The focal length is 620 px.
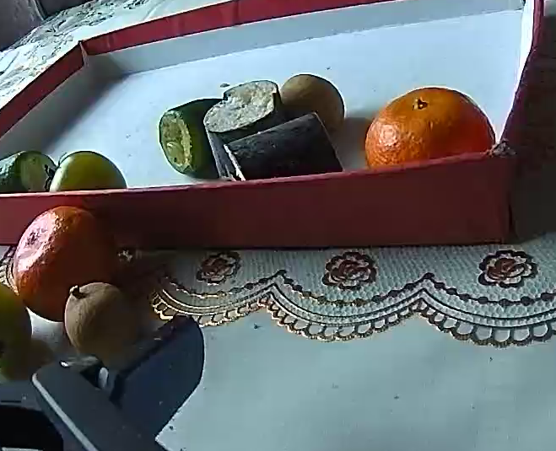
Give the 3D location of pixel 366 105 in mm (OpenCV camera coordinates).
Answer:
(40, -55, 285)

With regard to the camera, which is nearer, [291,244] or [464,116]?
[464,116]

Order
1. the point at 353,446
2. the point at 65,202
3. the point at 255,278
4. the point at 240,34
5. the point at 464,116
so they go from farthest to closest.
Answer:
1. the point at 240,34
2. the point at 65,202
3. the point at 255,278
4. the point at 464,116
5. the point at 353,446

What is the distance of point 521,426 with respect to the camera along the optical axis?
13.9 cm

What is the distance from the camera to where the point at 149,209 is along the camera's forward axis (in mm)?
230

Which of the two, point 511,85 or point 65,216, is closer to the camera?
point 65,216

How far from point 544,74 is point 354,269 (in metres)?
0.134

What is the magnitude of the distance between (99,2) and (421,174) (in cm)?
65.2

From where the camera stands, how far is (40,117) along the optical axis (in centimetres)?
40.2

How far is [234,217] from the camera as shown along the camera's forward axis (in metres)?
0.218

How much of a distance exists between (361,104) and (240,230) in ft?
0.333

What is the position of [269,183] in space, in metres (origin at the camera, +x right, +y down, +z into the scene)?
(-0.003, -0.013, 0.200)

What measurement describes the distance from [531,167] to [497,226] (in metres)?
0.040

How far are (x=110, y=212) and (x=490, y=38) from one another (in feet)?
0.657

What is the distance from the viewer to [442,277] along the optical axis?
0.189 m

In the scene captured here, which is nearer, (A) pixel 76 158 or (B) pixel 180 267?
(B) pixel 180 267

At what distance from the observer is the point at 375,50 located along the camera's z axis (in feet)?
1.066

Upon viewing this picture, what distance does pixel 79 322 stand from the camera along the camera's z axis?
199 mm

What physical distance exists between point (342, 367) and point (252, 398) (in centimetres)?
2.8

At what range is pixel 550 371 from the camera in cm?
14.8

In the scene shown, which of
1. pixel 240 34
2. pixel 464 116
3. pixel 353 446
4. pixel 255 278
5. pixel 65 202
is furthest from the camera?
pixel 240 34

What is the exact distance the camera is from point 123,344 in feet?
0.668

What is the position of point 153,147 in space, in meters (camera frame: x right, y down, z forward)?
(-0.065, -0.040, 0.325)
